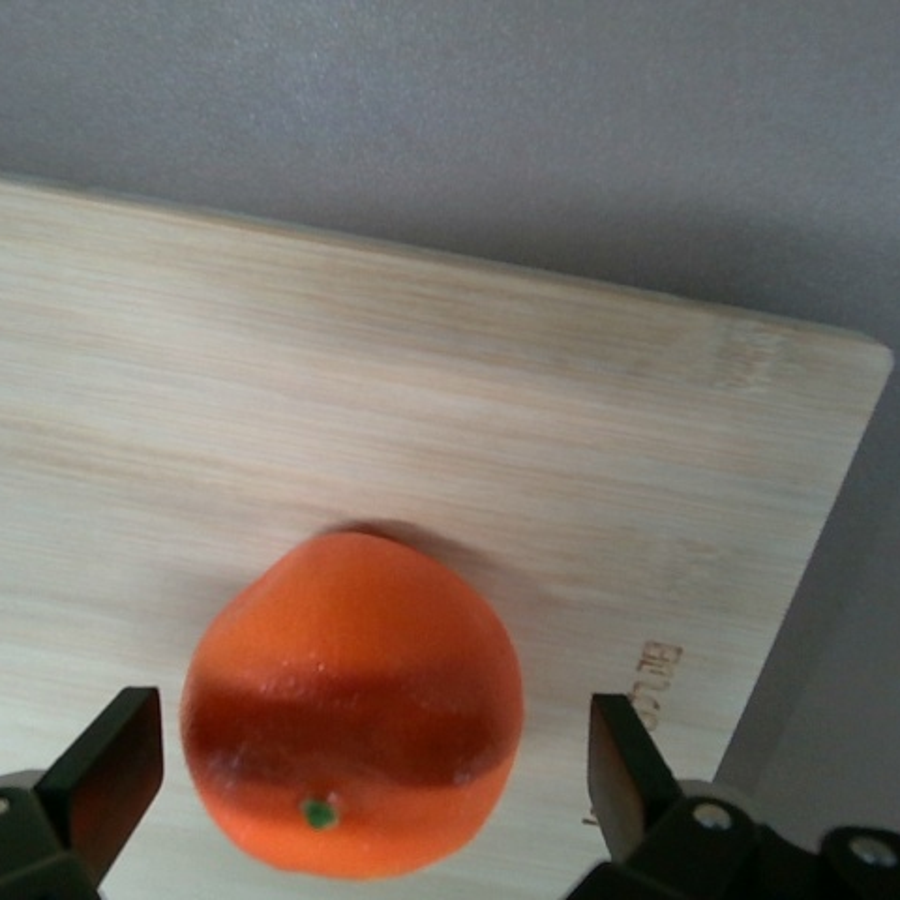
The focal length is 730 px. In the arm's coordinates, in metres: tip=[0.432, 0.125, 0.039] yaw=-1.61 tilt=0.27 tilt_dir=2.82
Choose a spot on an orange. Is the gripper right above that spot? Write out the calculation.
Orange: pixel (355, 707)
Spot straight below the gripper: (376, 732)
Gap right in the picture ≈ -0.001 m
Gap up in the picture ≈ 0.023 m
Picture right, in the arm's axes = (cos(yaw), sin(yaw)) = (cos(-1.61), sin(-1.61)) = (-0.039, -0.999)
Picture up, in the arm's axes = (-sin(yaw), cos(yaw)) = (0.999, -0.039)
Move = gap right · picture right + gap up · picture up = -0.001 · (-0.039, -0.999) + 0.023 · (0.999, -0.039) = (0.023, 0.000) m
Goal = tip + move = (0.432, 0.125) + (0.023, 0.000) = (0.455, 0.125) m
Distance to move = √(0.023² + 0.000²) = 0.023 m
Lined up (within 0.02 m)? 0.023 ≥ 0.02, so no
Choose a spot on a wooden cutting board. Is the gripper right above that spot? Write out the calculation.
Wooden cutting board: pixel (92, 404)
Spot straight below the gripper: (376, 732)
Gap right in the picture ≈ -0.071 m
Gap up in the picture ≈ 0.068 m
Picture right, in the arm's axes = (cos(yaw), sin(yaw)) = (cos(-1.61), sin(-1.61)) = (-0.039, -0.999)
Picture up, in the arm's axes = (-sin(yaw), cos(yaw)) = (0.999, -0.039)
Move = gap right · picture right + gap up · picture up = -0.071 · (-0.039, -0.999) + 0.068 · (0.999, -0.039) = (0.071, 0.068) m
Goal = tip + move = (0.432, 0.125) + (0.071, 0.068) = (0.503, 0.193) m
Distance to move = √(0.071² + 0.068²) = 0.098 m
Lined up (within 0.02 m)? 0.098 ≥ 0.02, so no
